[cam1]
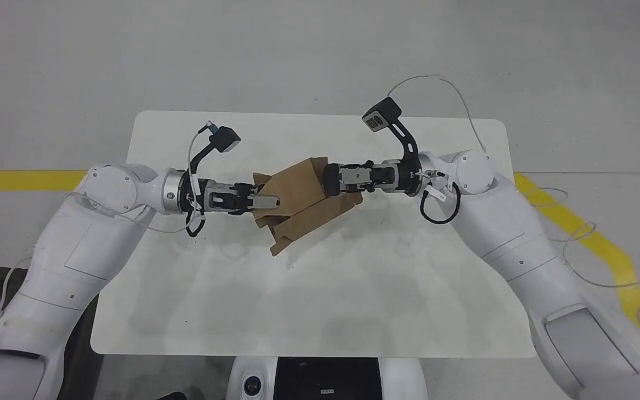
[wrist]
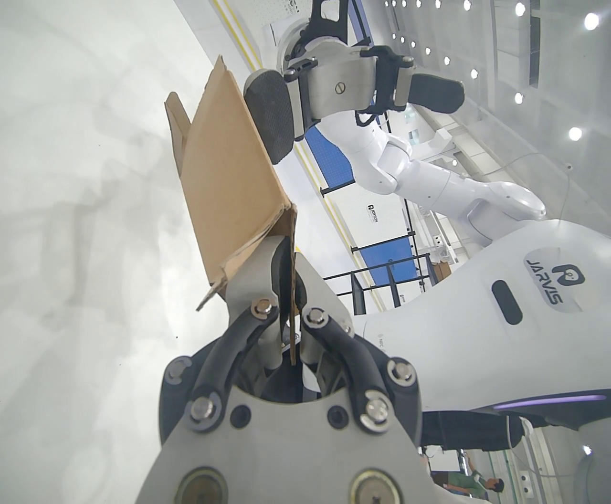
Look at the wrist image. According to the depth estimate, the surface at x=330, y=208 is 366 cm from the camera.
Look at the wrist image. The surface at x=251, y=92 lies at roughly 14 cm from the camera.
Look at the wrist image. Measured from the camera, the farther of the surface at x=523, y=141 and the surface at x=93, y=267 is the surface at x=523, y=141.
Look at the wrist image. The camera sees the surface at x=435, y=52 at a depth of 463 cm.
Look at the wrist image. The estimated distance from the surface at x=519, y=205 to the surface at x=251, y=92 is 55 cm.
